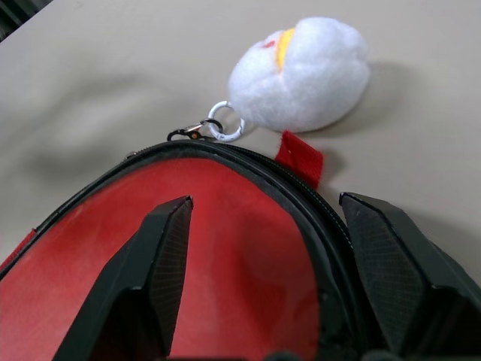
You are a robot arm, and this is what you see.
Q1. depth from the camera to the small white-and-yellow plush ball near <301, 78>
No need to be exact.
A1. about 5 inches

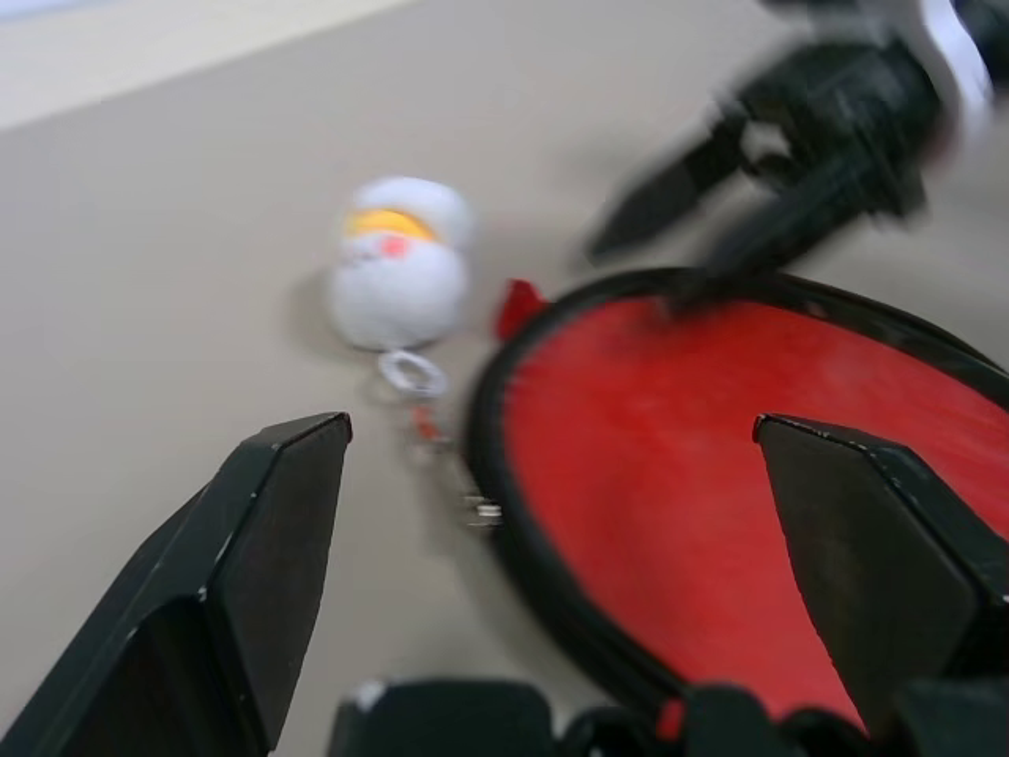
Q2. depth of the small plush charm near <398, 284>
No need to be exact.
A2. about 8 inches

